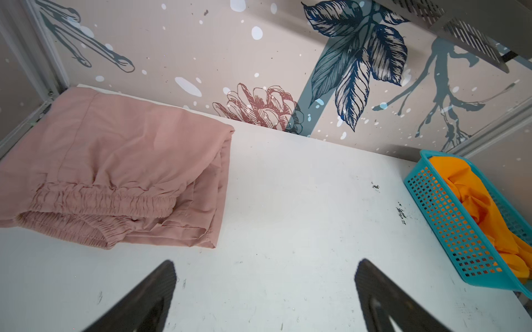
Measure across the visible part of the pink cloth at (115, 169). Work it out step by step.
True size ≈ 26.8 cm
Edges: (99, 247), (131, 98)
Apparent size = √((131 − 99)² + (247 − 98)²) = 152 px
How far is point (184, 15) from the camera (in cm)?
35.3
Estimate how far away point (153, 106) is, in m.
0.394
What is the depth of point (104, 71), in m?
0.412
